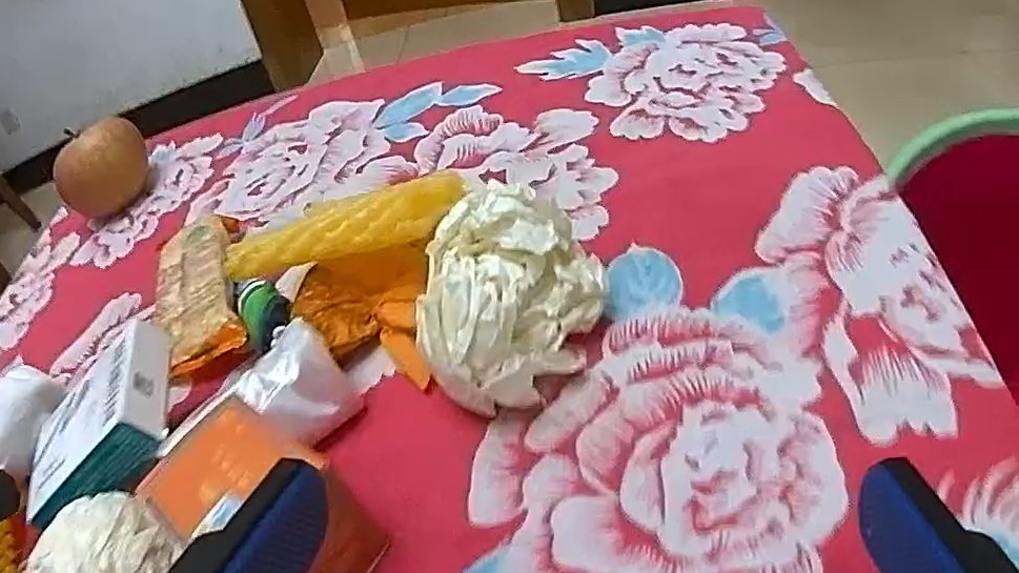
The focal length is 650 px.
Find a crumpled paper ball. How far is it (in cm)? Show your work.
Position in the image: (505, 307)
Endpoints: (438, 225), (567, 374)
Apparent size = √((567 - 438)² + (374 - 225)²) = 197 px
True size ≈ 6.2 cm
Depth = focal length · true size / apparent size = 650 · 6.2 / 197 = 20.5 cm
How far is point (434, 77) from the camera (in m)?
0.388
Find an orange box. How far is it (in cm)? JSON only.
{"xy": [220, 455], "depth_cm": 14.2}
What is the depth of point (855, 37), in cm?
149.8
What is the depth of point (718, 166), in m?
0.283
